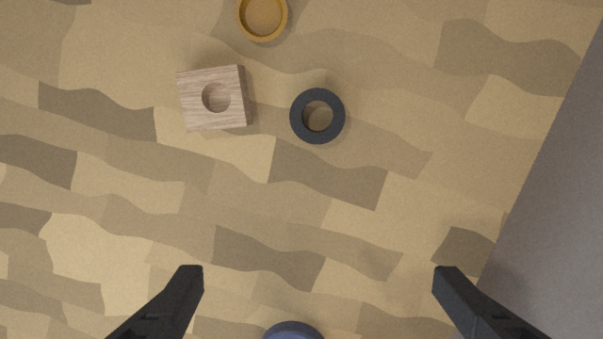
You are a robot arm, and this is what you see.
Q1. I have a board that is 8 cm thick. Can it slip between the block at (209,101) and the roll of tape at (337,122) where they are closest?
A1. no

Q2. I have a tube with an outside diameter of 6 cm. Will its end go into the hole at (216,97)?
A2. no

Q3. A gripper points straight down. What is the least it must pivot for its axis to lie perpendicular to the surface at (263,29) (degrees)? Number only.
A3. 2

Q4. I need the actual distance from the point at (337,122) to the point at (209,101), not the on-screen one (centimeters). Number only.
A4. 13

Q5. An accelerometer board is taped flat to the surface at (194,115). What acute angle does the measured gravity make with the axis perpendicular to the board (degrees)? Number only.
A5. 0

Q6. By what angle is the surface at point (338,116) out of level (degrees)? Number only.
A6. 1

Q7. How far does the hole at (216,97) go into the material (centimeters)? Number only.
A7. 1

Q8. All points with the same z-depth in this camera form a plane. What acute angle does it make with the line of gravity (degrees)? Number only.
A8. 76

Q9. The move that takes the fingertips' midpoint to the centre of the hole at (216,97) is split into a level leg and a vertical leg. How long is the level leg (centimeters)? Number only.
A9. 13

